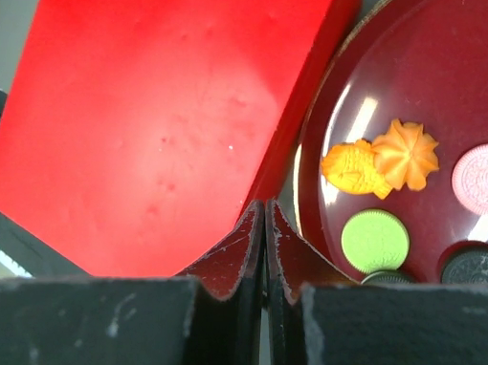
(1) If I push the orange flower at column 408, row 155 from its right side, will it move toward the centre or away from the centre of the photo?
Solution: toward the centre
(2) If you guide a person sharing the camera's view toward the black disc at column 480, row 267 by clock directions, with 12 straight ahead, is it closer to 9 o'clock or 3 o'clock?
Solution: 3 o'clock
(3) If the black disc at column 480, row 267 were pushed sideways until it fit snugly against the green disc at column 375, row 241, which way would it travel in the photo, left or right?
Solution: left
